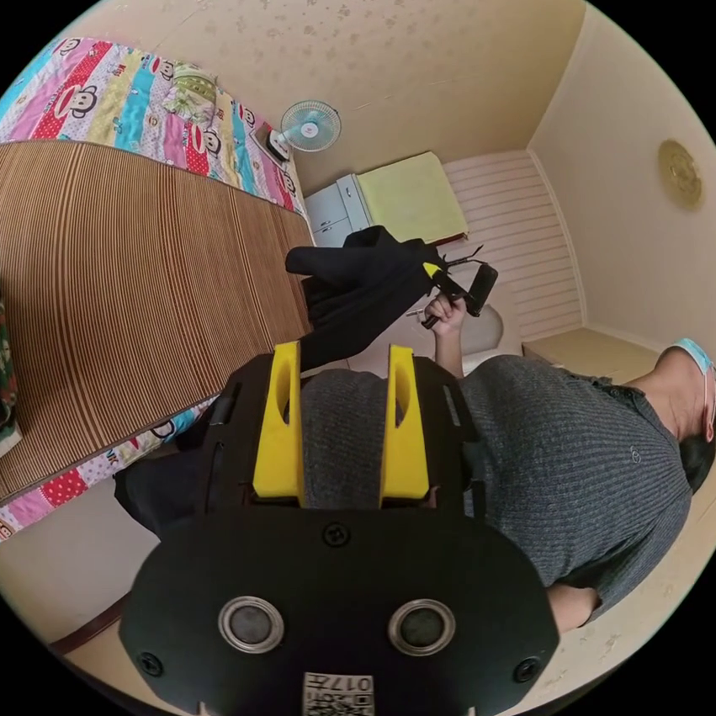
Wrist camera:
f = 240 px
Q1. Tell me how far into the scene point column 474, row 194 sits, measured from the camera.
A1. I'd say 1.950 meters.

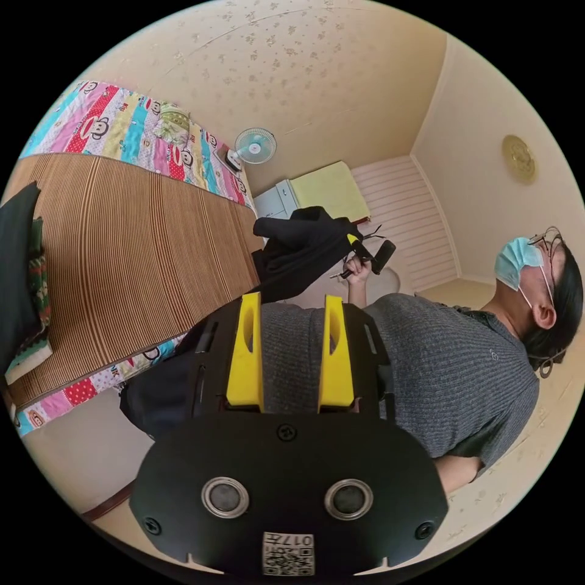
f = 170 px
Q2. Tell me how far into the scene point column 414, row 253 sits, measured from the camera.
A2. I'd say 2.125 meters.

